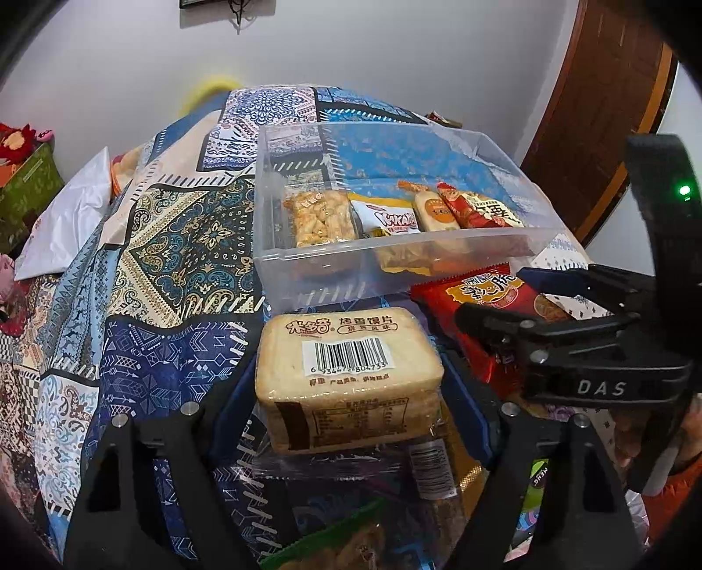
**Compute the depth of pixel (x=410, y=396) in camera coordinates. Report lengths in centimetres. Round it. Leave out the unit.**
9

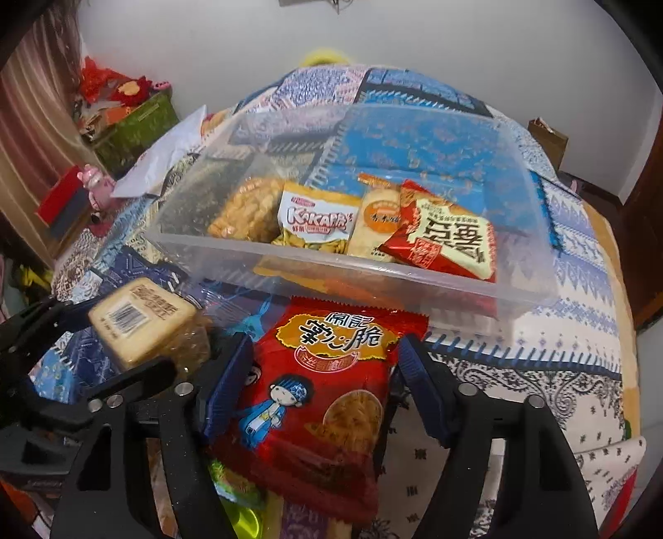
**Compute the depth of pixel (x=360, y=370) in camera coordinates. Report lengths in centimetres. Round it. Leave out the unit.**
10

